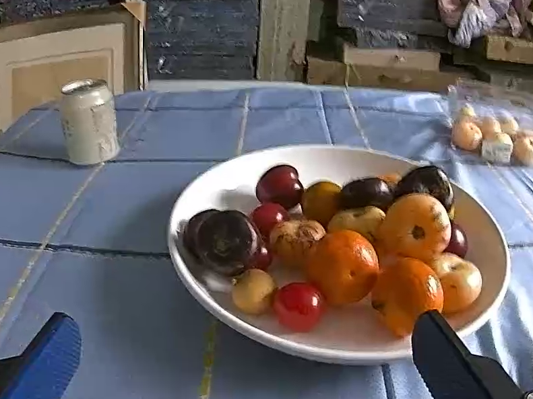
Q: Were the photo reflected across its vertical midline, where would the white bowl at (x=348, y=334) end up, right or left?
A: Left.
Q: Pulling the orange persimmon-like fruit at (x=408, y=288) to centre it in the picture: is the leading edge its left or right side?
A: Left.
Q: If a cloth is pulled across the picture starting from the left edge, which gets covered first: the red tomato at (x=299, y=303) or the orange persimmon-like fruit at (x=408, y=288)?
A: The red tomato.
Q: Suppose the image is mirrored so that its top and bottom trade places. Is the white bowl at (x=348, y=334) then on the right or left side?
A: Right.
